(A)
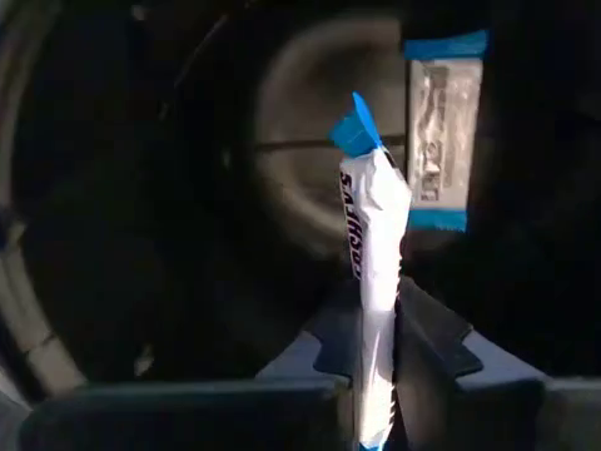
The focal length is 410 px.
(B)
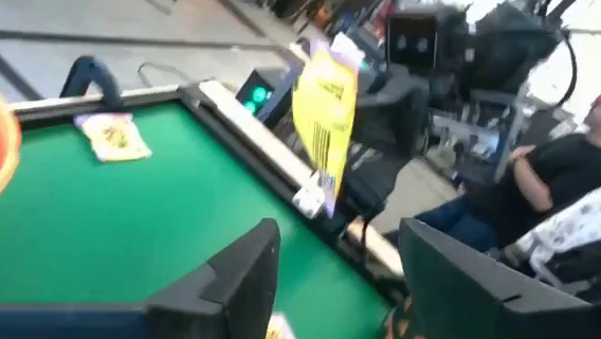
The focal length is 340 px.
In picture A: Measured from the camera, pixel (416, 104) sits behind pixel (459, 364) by 11.3 cm.
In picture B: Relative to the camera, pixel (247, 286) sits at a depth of 6.8 cm.
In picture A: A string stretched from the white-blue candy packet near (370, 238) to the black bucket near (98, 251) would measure 6.7 cm.
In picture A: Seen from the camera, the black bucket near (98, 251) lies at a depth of 10.4 cm.
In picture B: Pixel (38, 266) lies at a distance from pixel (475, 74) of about 42.9 cm.
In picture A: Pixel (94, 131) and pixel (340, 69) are 10.8 cm apart.
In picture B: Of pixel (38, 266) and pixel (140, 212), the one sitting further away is pixel (140, 212).
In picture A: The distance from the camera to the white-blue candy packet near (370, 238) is 8.3 cm.
